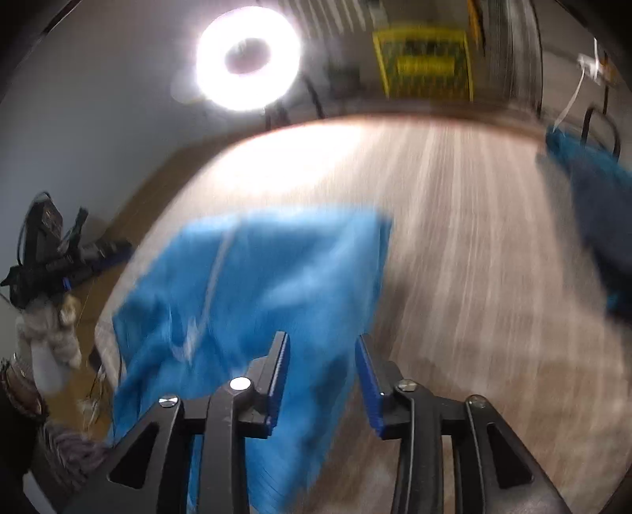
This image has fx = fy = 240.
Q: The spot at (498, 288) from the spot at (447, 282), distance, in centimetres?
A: 4.9 cm.
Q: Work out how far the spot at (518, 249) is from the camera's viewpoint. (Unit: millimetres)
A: 177 mm.
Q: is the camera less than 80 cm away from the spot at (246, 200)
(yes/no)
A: Yes.
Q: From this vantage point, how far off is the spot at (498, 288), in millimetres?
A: 167 mm.
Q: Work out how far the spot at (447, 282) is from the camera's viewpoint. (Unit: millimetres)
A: 187 mm.
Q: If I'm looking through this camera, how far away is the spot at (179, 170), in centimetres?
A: 174.1 cm.
